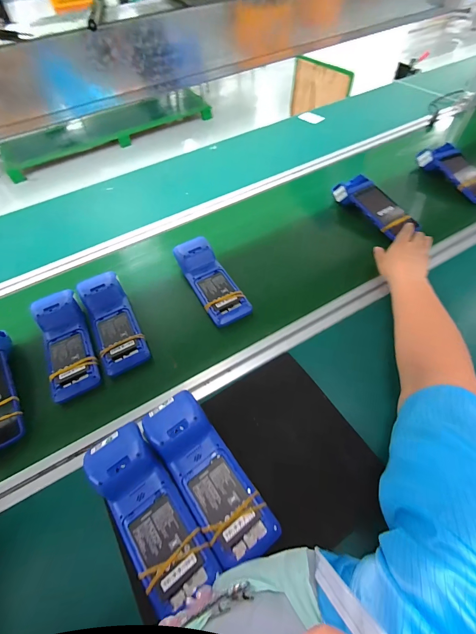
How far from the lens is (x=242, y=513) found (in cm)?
36.4

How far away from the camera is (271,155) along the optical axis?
1002 mm

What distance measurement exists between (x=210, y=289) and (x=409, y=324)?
1.188ft

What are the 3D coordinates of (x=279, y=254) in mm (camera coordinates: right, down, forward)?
(129, -194, 899)

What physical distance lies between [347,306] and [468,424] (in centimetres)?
29.8

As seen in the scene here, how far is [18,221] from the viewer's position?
0.885 meters

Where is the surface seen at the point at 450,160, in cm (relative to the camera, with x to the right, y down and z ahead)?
(57.8, -42.5, 78.7)

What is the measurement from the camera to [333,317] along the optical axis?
1.798 feet

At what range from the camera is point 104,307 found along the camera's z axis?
1.930ft

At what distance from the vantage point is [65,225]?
0.933 m

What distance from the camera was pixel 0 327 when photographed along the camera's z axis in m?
0.703

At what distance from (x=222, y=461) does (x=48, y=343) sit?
15.51 inches

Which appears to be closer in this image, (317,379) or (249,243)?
(317,379)

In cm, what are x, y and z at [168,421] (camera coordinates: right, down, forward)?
(-9.7, 14.6, 40.8)

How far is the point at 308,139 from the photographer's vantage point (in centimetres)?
102.2

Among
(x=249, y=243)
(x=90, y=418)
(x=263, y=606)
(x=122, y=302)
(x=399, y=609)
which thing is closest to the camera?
(x=399, y=609)

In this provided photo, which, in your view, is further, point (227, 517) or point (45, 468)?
point (45, 468)

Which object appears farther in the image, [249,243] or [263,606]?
[249,243]

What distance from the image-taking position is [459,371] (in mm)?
364

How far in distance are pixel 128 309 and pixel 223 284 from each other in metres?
0.199

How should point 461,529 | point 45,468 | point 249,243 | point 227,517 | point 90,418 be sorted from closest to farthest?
1. point 461,529
2. point 227,517
3. point 45,468
4. point 90,418
5. point 249,243

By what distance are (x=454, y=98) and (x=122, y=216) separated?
1.213 m

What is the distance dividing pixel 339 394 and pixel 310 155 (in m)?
0.876
